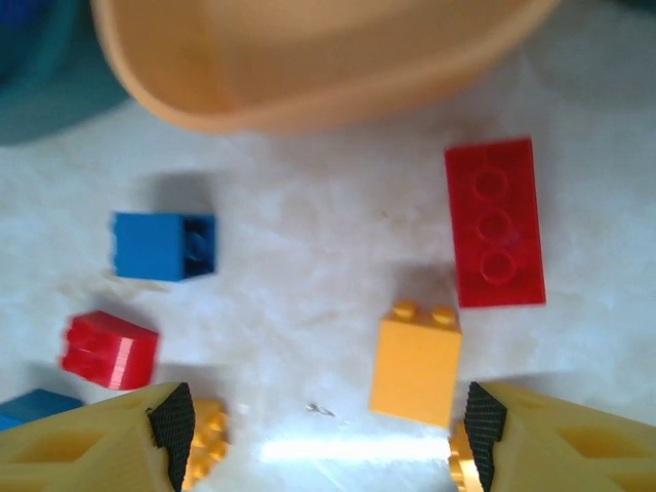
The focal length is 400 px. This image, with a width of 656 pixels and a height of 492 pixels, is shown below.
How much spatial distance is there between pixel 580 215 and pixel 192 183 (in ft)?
0.611

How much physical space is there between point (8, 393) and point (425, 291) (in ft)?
0.918

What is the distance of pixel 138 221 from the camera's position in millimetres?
189

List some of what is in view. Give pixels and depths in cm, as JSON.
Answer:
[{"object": "long red brick", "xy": [494, 224], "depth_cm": 15.5}, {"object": "square blue brick", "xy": [165, 247], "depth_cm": 18.6}, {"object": "yellow brick", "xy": [415, 370], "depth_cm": 15.7}, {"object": "small red brick", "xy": [108, 350], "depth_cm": 21.6}]

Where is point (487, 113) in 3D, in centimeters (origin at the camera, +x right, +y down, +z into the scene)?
(6.9, -5.9, 17.4)

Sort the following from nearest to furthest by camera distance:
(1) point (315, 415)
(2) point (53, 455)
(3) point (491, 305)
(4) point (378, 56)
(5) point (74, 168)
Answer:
(2) point (53, 455), (3) point (491, 305), (4) point (378, 56), (1) point (315, 415), (5) point (74, 168)

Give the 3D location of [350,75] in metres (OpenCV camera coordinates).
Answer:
(0.010, -0.081, 0.186)

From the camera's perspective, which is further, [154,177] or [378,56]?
[154,177]

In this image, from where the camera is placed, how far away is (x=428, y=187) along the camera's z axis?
0.598 ft

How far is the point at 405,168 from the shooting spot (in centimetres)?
18.5

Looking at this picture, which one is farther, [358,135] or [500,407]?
[358,135]

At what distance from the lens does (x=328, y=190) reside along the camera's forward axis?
0.195 m

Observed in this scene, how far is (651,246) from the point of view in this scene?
0.524 ft

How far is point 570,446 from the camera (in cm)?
6.4

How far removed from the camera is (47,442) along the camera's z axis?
0.220 feet

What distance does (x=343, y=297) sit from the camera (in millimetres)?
197

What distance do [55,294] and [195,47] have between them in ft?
0.569

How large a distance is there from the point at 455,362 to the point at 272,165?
0.125 m
